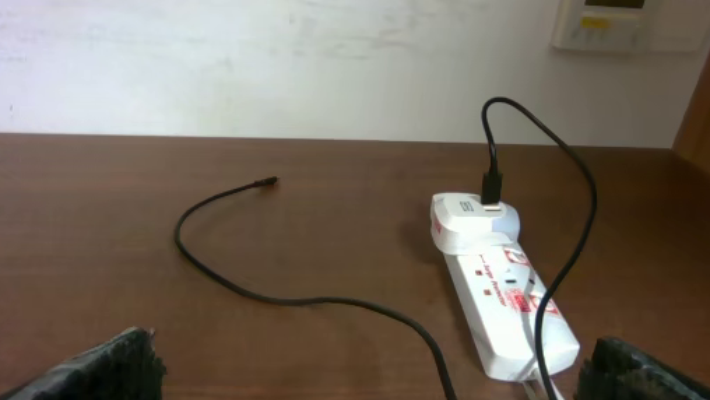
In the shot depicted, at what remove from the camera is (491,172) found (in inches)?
14.48

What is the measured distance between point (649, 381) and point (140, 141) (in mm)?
614

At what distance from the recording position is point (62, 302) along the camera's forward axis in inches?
13.38

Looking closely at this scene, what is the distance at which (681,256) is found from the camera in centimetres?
43.2

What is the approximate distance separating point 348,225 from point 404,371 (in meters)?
0.174

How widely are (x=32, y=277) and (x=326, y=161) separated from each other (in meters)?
0.314

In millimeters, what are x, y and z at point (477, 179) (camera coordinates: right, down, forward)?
(149, -25, 545)

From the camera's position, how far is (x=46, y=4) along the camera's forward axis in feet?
1.685

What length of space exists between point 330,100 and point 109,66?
269mm

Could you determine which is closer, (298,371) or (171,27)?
(298,371)

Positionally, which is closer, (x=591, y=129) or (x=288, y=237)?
(x=288, y=237)

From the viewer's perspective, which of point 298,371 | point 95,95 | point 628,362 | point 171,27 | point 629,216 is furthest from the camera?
point 95,95

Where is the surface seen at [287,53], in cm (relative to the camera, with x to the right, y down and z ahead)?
(-8.3, -18.1, 56.1)

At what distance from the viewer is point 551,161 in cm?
60.6

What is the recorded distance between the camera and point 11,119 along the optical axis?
578 mm

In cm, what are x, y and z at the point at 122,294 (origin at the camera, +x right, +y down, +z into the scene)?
(-17.5, 7.1, 35.0)

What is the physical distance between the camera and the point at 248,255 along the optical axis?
1.309 ft

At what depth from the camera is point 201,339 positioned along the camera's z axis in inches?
12.47

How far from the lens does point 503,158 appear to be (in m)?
0.605

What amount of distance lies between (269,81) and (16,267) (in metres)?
0.332

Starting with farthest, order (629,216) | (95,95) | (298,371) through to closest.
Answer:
1. (95,95)
2. (629,216)
3. (298,371)

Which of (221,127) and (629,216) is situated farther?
(221,127)

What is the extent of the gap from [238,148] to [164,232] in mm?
189
